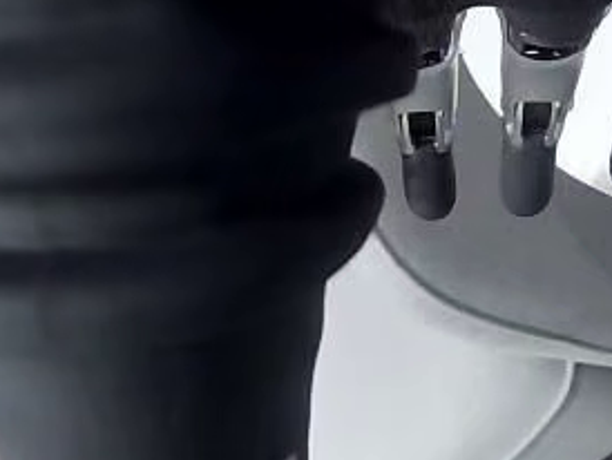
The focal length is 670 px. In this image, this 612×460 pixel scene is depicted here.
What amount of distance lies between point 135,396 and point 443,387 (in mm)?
508

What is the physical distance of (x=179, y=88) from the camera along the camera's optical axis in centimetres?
4.7

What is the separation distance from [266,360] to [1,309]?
0.059ft

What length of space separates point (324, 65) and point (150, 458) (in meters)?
0.03

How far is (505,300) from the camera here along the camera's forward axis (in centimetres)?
46.0

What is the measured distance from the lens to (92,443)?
0.173 feet

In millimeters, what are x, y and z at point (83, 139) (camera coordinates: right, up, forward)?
(-13, 5, 48)

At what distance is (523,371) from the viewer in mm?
496

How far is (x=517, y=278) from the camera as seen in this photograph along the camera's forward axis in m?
0.48

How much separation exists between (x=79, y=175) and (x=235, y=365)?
17 millimetres

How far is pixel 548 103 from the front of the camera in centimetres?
12.2

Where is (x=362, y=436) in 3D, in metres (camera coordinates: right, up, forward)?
(0.052, -0.195, 0.630)

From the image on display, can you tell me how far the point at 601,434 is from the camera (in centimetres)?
56.5

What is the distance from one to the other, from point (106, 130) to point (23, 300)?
0.041ft

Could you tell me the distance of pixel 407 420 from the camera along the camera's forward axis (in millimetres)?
568

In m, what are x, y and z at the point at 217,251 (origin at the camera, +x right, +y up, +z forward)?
(-0.006, -0.002, 0.051)

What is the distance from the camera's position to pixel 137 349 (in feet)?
0.17
